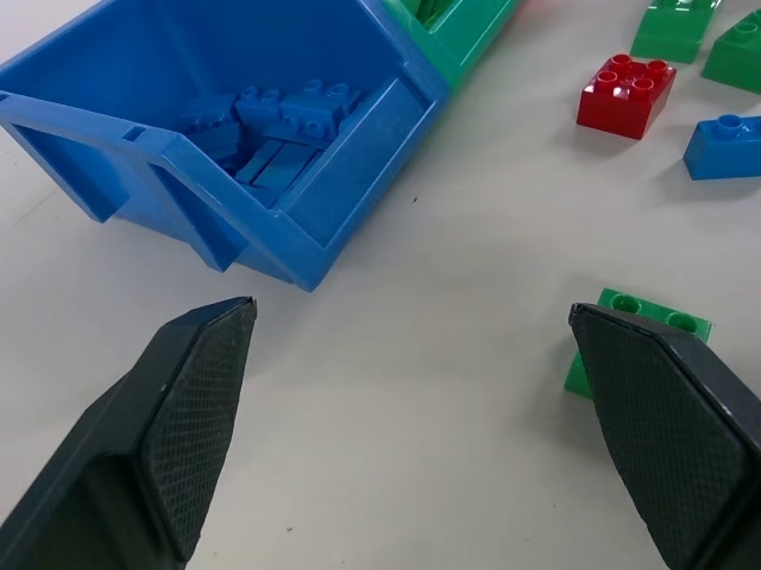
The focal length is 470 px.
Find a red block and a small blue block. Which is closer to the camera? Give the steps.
Red block: at (624, 97), depth: about 21.2 cm
Small blue block: at (725, 145), depth: about 18.5 cm
Comparison: 18.5 < 21.2
Closer to the camera: small blue block
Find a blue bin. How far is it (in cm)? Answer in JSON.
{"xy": [99, 145], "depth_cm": 16.5}
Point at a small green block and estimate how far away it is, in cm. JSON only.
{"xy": [733, 64], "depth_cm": 22.7}
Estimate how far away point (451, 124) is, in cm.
25.3
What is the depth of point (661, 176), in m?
0.206
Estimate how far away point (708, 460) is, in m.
0.062
